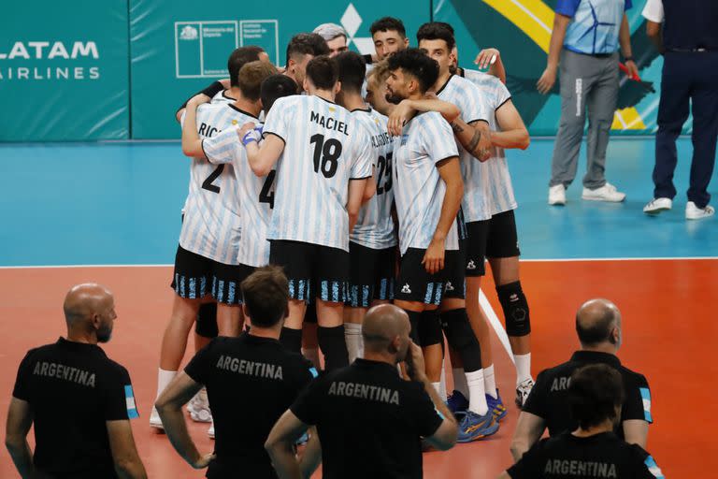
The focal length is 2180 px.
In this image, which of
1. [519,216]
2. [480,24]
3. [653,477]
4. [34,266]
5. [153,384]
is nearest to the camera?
[653,477]

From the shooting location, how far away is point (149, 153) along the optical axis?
33437mm

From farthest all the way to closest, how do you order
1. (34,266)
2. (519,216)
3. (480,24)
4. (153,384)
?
(480,24), (519,216), (34,266), (153,384)

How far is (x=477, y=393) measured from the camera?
11.8m

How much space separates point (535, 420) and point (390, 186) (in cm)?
385

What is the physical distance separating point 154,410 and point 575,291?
6168mm

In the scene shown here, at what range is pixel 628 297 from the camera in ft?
56.1

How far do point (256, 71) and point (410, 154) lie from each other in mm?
960

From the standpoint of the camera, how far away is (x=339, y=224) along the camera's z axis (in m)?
11.2

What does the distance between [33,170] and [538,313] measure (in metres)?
15.5

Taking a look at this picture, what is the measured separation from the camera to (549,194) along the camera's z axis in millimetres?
25969

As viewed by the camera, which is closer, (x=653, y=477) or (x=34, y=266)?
(x=653, y=477)

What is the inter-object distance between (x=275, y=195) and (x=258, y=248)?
12.6 inches

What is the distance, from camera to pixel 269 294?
8070 mm

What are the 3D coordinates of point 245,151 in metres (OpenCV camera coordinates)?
(-0.59, -0.46, 11.32)

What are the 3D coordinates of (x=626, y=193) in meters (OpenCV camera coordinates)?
(3.28, -0.57, 26.73)

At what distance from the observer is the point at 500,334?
50.8ft

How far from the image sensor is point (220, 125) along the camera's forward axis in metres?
11.8

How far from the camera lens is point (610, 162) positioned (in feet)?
102

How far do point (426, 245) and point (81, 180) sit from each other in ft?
59.1

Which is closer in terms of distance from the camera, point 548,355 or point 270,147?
point 270,147

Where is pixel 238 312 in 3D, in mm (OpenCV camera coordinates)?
(-660, 403, 12000)

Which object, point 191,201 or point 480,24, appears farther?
point 480,24
